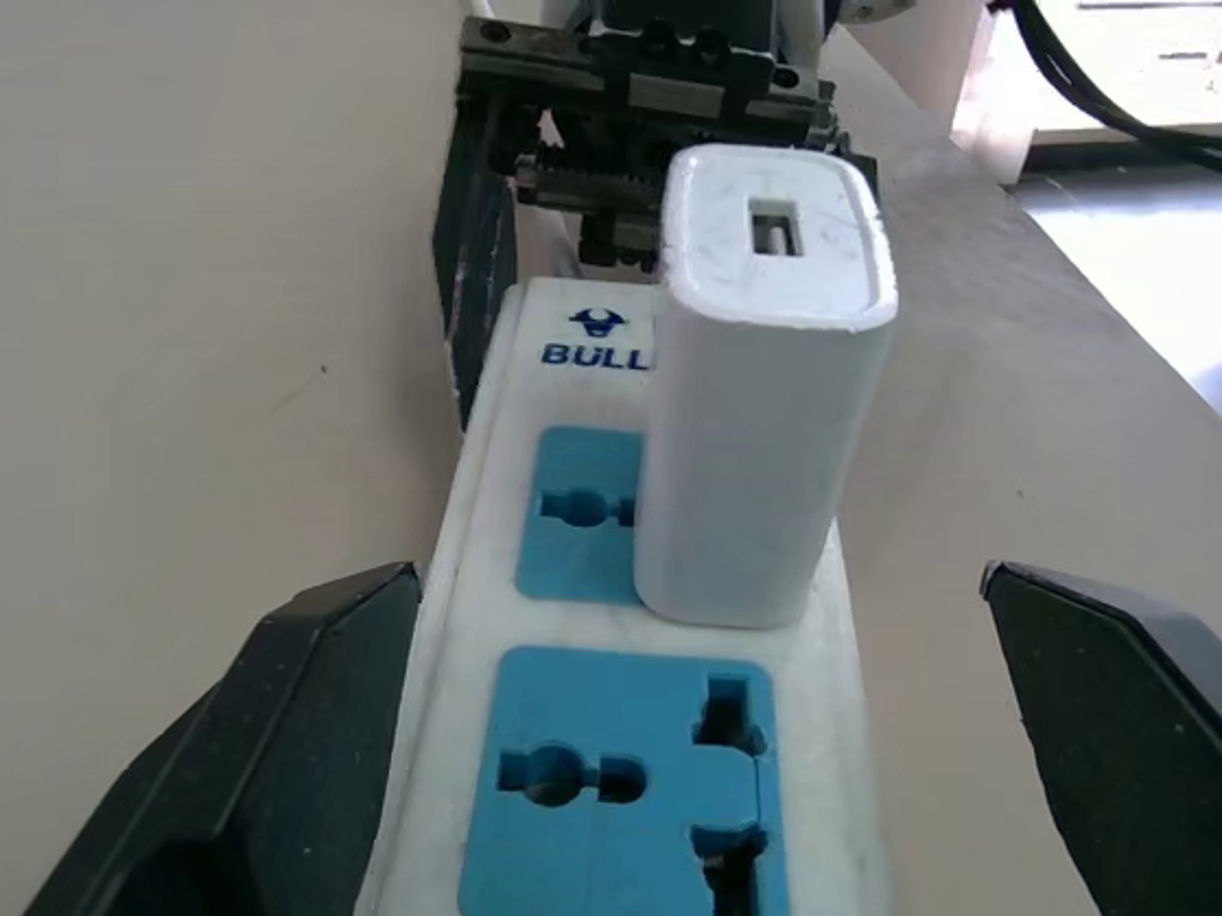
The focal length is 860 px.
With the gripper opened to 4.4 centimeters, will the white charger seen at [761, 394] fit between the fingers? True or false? True
